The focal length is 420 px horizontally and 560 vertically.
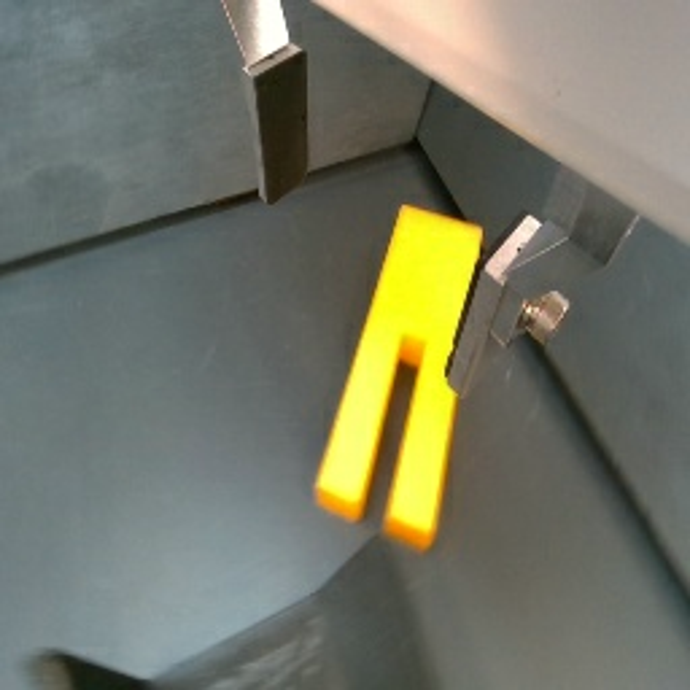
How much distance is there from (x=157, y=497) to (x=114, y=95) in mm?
194

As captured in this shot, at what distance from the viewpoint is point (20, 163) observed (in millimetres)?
260

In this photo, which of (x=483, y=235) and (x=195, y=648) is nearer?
(x=195, y=648)

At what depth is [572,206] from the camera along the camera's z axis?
8.9 centimetres

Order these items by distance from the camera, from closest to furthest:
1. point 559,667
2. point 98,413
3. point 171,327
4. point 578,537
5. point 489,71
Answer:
point 489,71 → point 559,667 → point 578,537 → point 98,413 → point 171,327

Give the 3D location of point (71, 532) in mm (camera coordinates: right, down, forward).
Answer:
(-126, 66, 199)

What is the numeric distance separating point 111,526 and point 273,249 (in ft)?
0.507

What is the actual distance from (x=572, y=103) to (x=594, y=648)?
0.184 meters

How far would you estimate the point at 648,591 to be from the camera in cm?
18.6

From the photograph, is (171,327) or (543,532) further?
(171,327)

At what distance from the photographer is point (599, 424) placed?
0.208m

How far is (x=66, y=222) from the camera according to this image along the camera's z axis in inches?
10.68

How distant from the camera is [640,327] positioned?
0.203 m

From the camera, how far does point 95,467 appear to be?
8.41 inches

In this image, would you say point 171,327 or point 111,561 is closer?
point 111,561

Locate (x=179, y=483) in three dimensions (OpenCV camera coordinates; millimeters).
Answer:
(-79, 51, 210)

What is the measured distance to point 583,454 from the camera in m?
0.215

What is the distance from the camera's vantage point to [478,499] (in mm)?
205

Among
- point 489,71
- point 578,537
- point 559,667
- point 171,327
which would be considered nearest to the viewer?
point 489,71

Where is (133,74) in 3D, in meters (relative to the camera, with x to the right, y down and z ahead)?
(-0.130, -0.131, 0.267)

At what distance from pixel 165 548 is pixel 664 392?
238 millimetres

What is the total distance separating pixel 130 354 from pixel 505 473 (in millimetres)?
212

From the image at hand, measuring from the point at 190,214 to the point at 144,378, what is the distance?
0.337 ft
